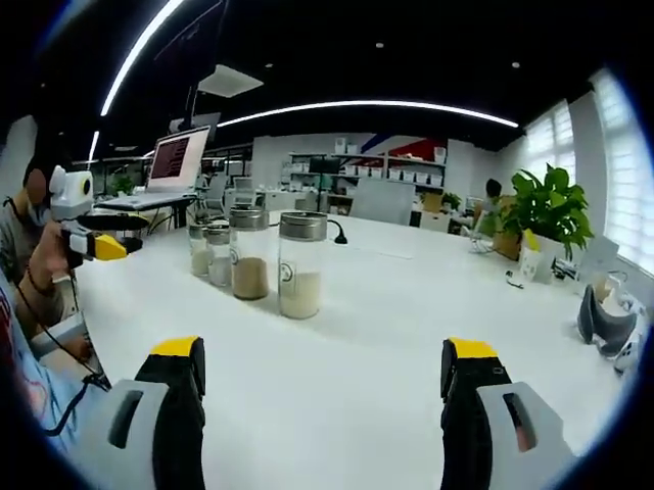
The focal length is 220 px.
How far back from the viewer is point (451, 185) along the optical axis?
4.252m

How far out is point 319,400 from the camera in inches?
5.47

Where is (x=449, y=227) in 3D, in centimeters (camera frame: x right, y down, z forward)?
(171.9, -24.6, 264.6)

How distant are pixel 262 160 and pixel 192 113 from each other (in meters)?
4.941

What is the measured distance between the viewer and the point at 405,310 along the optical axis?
0.285 metres

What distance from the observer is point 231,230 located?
0.261m

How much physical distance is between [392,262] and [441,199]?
2647 millimetres

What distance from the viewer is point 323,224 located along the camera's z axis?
0.241 meters

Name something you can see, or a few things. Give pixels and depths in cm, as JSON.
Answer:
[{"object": "brown-filled bottle", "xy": [248, 253], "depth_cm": 26.6}]

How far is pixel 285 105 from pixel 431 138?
11.247 ft

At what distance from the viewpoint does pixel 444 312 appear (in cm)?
27.9

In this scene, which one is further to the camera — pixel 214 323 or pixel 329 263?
pixel 329 263

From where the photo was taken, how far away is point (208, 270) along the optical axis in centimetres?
30.7

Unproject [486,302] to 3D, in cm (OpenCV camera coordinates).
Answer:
(29.5, 10.6, 30.3)

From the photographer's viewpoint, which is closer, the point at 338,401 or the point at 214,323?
the point at 338,401

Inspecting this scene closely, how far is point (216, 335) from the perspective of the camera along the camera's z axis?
0.198 m

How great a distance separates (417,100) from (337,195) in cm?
288.6

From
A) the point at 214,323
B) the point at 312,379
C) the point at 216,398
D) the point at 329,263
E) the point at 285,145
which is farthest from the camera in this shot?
the point at 285,145
